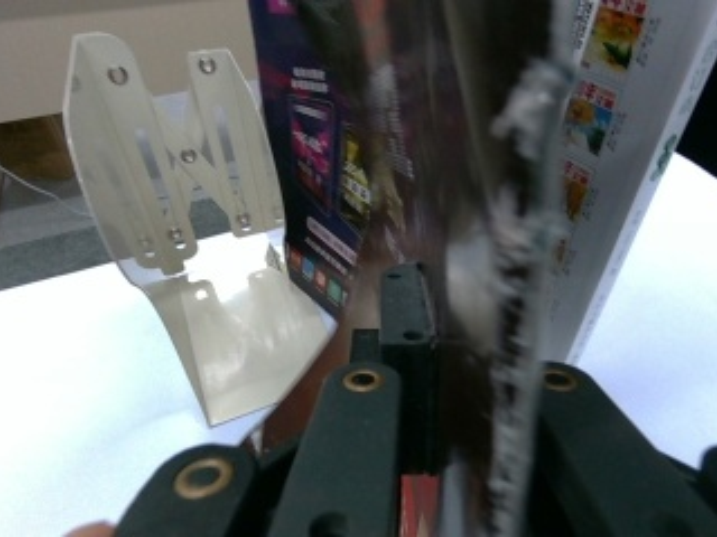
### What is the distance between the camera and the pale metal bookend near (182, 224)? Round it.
35 cm.

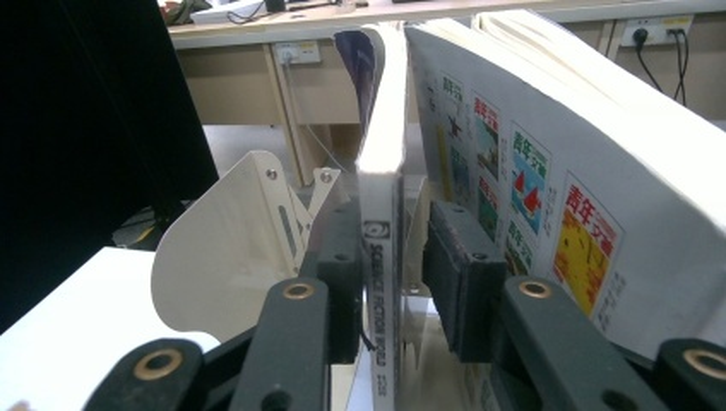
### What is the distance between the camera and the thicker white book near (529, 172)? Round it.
11 cm.

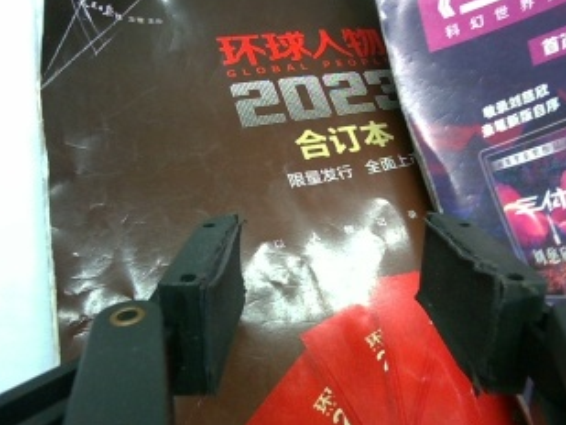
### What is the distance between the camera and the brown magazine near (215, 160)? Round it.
14 cm.

